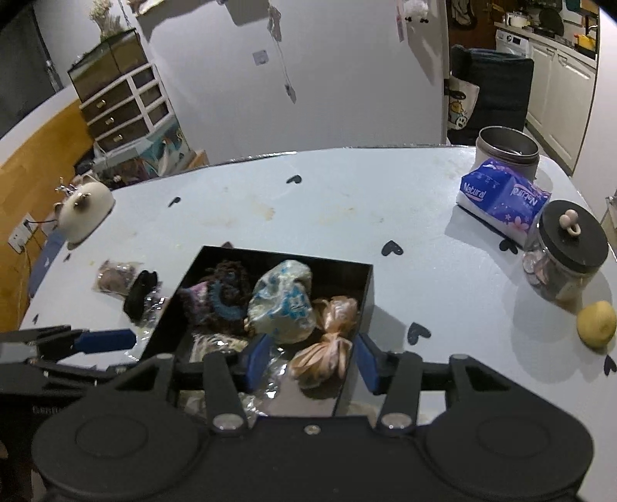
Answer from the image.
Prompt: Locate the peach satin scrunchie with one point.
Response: (332, 340)

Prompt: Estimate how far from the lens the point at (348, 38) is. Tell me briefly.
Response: Around 75.9 cm.

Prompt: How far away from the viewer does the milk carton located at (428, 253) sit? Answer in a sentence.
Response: I can't see the milk carton here.

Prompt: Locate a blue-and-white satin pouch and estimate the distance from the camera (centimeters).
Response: (282, 301), 25.2 cm

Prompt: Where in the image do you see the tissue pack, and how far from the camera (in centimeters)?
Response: (501, 197), 30.0 cm

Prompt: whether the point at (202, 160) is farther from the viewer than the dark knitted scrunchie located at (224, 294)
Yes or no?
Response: Yes.

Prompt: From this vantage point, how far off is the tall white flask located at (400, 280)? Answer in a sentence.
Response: There isn't a tall white flask in this view.

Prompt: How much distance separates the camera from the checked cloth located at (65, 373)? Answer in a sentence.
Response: I can't spot any checked cloth.

